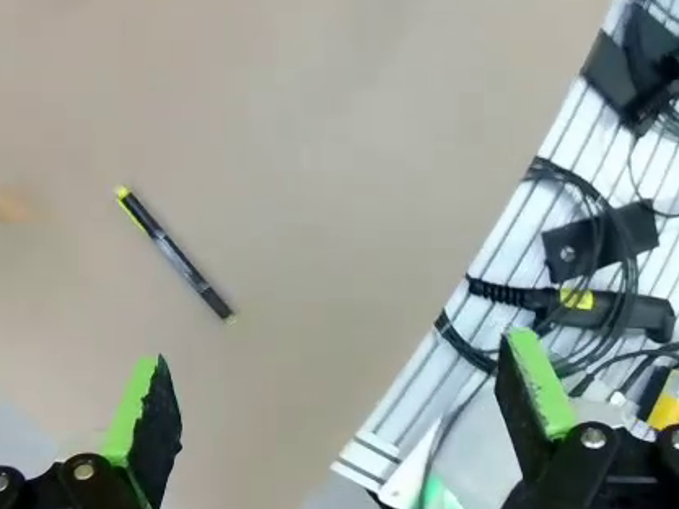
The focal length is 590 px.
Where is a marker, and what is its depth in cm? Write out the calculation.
Location: (126, 195)
Edge pixels: (118, 189), (229, 321)
Size in the image = sqrt((229 - 118)**2 + (321 - 189)**2) = 172 px
Actual size ~ 13.2 cm
Distance from the camera = focal length * actual size / size in the image = 590 * 13.2 / 172 = 45.3 cm
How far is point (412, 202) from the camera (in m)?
0.455
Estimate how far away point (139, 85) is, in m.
0.449
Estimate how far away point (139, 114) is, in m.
0.448
